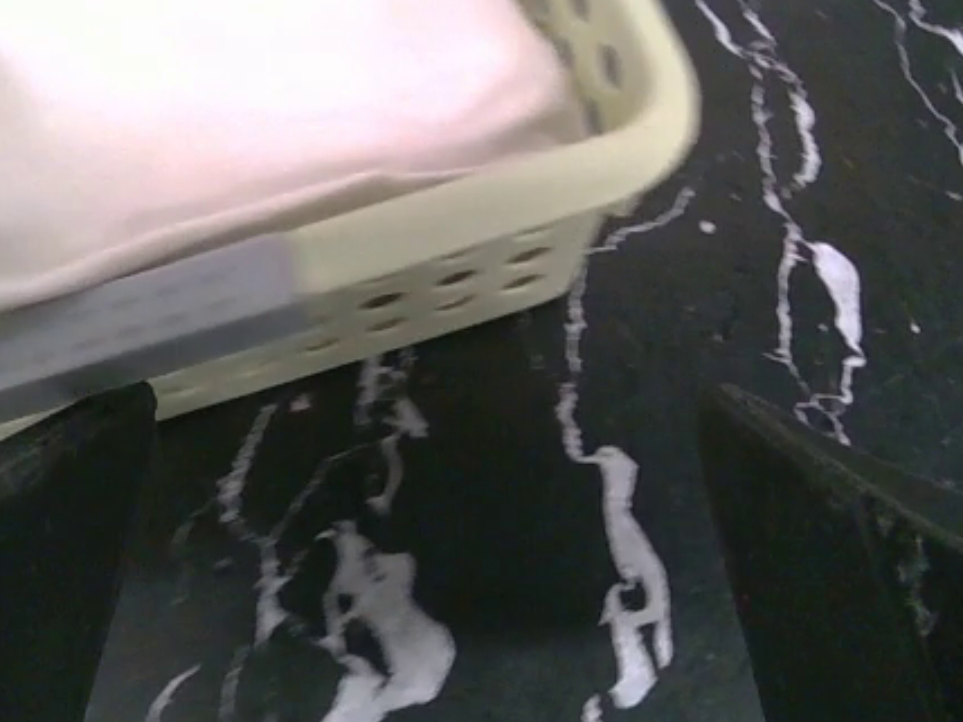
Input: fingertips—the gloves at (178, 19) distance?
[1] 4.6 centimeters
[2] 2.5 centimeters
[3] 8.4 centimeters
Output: 3
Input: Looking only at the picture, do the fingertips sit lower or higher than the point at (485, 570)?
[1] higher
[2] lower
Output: 1
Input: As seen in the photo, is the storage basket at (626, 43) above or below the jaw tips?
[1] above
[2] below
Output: 1
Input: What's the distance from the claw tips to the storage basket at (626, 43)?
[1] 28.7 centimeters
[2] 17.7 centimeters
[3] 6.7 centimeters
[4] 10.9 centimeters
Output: 3
